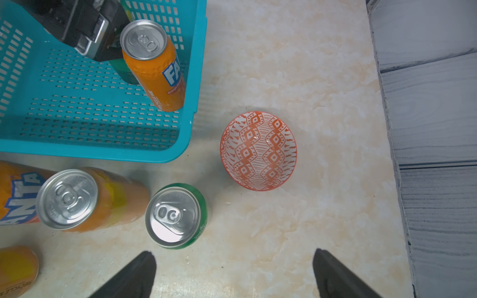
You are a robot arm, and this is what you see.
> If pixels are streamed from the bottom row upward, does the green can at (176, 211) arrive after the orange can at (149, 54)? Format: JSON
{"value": "no"}
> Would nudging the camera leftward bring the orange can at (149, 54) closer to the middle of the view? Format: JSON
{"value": "yes"}
